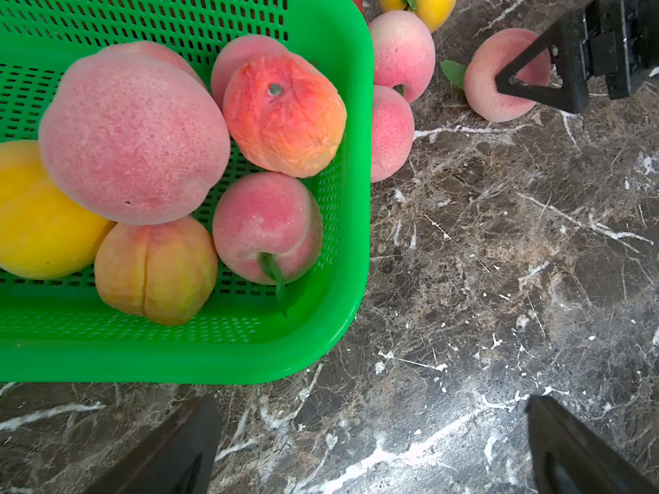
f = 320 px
From the hand camera, give the green basket seen at (362, 152)'s vertical offset from the gripper centerline.
35 mm up
How far does the hand have to reach forward to get level with the green basket seen at (362, 152)?
approximately 147 mm
Sideways move to line up with the green basket seen at (362, 152), please.
5 mm left
